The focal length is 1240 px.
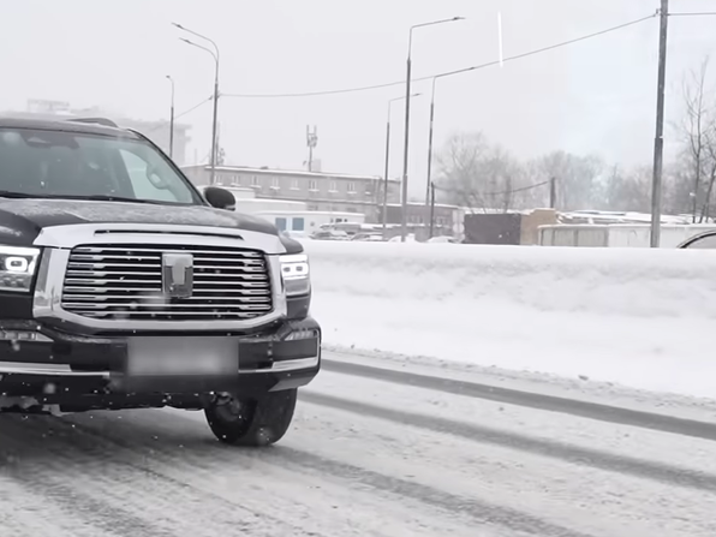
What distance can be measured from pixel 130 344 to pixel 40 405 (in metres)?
0.51

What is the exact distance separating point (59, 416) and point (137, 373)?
85.6 inches

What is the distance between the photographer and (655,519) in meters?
5.38

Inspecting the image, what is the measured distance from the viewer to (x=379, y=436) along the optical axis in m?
7.30

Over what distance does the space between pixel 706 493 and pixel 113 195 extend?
11.6ft

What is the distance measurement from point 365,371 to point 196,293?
17.6 ft

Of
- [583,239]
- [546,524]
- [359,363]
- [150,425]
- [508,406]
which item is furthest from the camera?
[583,239]

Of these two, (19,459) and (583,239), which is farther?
(583,239)

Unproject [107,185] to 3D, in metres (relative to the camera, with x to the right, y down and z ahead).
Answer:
(-1.46, -0.48, 7.18)

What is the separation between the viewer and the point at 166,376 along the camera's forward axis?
5.80 metres

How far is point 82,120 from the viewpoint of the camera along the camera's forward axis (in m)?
7.75

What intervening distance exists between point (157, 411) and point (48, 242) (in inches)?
104

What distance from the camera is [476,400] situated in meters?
9.23

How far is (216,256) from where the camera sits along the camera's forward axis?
19.9ft

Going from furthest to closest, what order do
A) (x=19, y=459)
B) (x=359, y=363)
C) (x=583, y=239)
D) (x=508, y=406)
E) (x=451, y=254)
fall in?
(x=583, y=239), (x=451, y=254), (x=359, y=363), (x=508, y=406), (x=19, y=459)

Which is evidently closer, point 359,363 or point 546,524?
point 546,524

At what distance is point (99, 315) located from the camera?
5.71 metres

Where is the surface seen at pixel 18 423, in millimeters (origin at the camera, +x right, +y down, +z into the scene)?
(-2060, 939, 7375)

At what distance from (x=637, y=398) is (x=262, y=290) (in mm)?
4554

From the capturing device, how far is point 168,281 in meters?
5.87

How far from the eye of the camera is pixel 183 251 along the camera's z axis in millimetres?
5931

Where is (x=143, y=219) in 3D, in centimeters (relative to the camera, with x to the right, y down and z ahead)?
(-104, -24, 600)

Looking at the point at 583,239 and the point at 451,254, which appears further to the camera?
the point at 583,239
